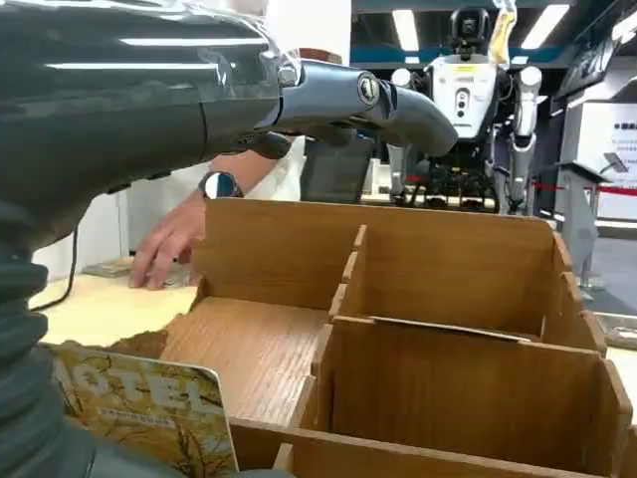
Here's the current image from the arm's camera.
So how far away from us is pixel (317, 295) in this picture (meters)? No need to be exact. Estimated at 0.25 meters.
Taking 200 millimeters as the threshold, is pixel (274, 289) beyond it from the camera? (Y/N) Y.
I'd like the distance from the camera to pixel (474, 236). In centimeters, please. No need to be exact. Close to 23 centimeters.
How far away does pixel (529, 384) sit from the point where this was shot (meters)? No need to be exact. About 0.17 meters from the camera.
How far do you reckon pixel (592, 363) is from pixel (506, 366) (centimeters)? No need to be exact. Looks like 3 centimeters.
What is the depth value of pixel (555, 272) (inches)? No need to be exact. It's roughly 9 inches from the lens.
